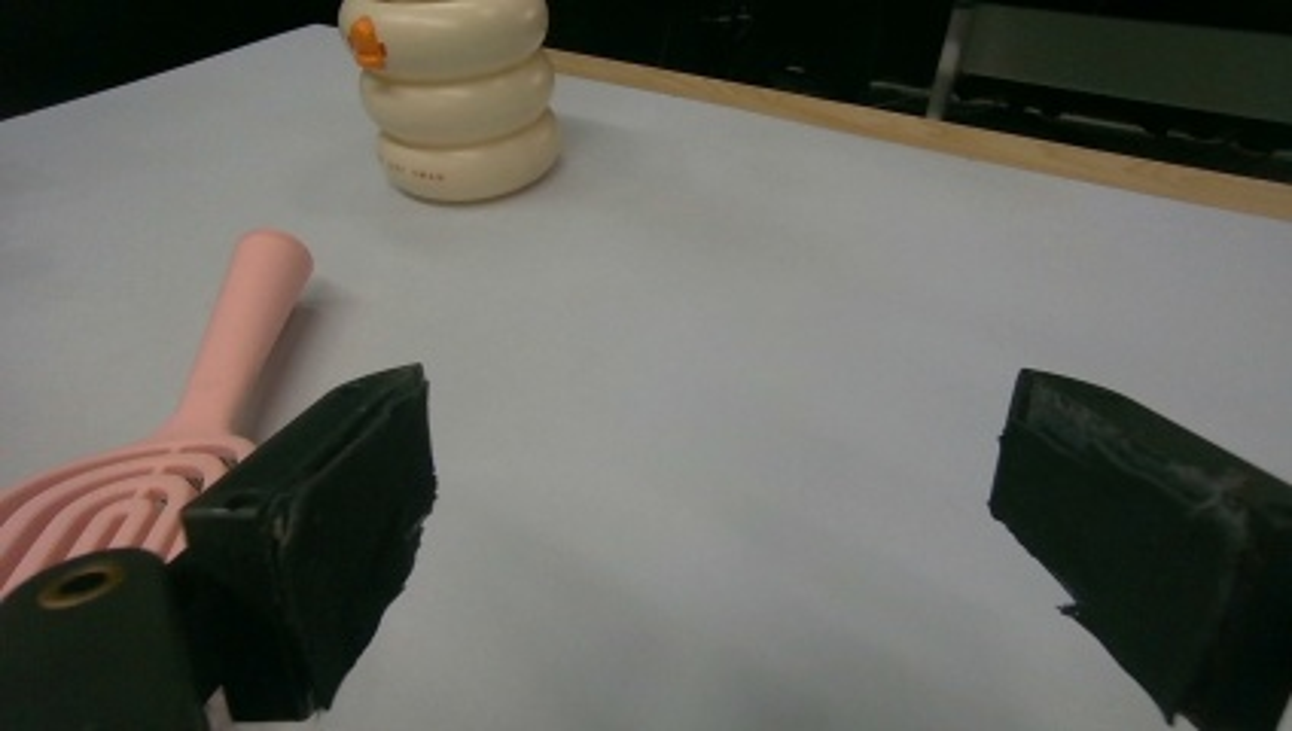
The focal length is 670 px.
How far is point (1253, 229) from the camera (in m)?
0.320
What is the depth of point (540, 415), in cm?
24.2
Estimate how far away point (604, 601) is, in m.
0.188
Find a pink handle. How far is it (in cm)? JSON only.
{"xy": [272, 266], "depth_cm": 26.2}
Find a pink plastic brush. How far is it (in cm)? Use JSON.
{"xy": [105, 504], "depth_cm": 18.6}
